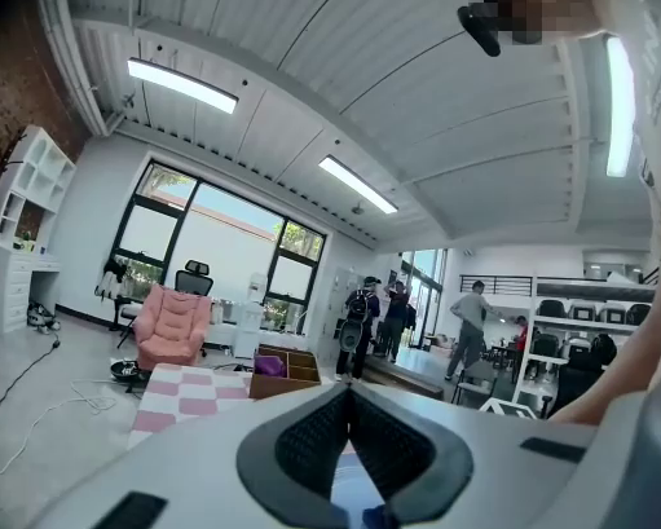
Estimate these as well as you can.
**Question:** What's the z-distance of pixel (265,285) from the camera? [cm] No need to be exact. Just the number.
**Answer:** 302

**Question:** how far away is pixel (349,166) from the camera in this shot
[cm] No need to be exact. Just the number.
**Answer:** 249

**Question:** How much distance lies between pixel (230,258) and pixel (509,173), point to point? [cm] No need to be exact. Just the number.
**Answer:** 417

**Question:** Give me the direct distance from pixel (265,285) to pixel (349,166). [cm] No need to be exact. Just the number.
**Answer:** 214

